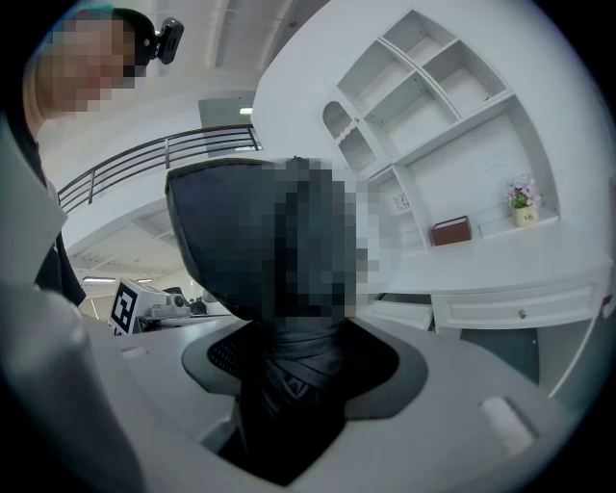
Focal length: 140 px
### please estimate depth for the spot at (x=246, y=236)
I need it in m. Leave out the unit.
0.067

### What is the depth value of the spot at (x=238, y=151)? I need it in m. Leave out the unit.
2.201

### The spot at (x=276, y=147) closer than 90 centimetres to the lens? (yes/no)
no

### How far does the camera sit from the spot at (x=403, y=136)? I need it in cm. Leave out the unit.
66.4

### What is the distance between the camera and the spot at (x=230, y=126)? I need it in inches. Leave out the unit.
85.0

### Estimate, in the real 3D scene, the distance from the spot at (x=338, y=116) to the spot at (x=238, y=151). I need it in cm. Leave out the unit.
221.4

